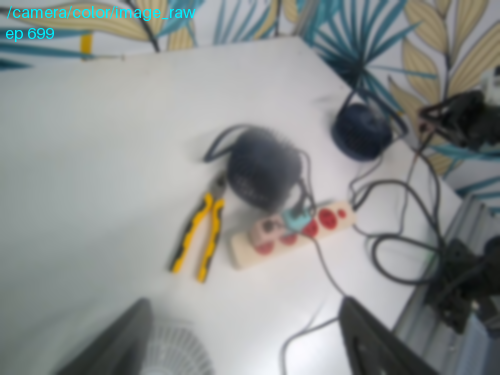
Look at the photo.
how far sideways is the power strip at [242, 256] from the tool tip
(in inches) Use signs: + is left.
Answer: +0.1
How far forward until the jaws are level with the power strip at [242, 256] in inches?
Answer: 6.5
